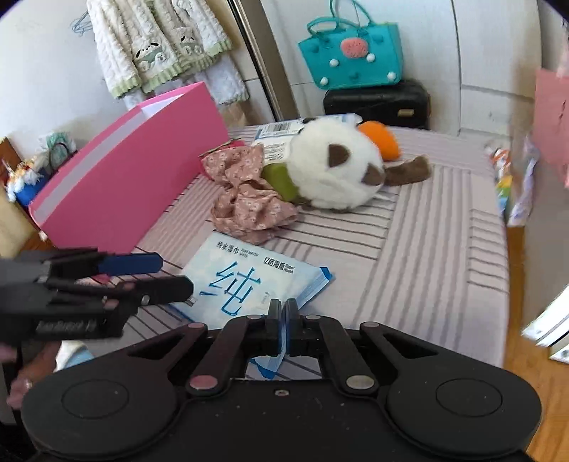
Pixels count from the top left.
Hey, how wide's the white toy? Answer in cm. Leave out the unit. -> 7.7
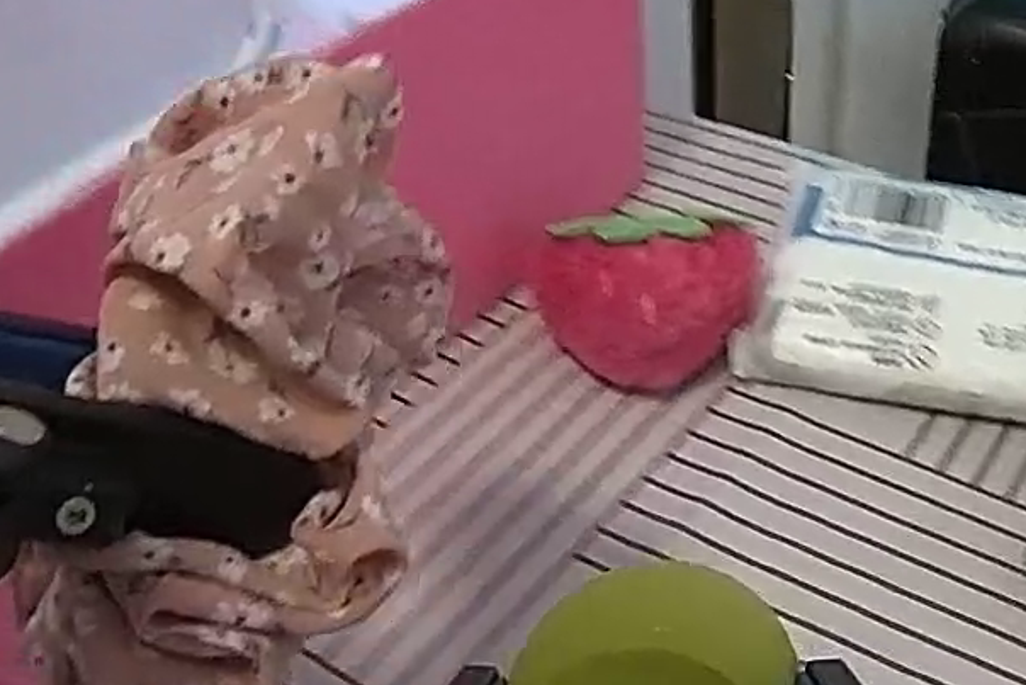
Hey, how wide's the strawberry plush? Answer in cm. Leave out the unit. -> 6.1
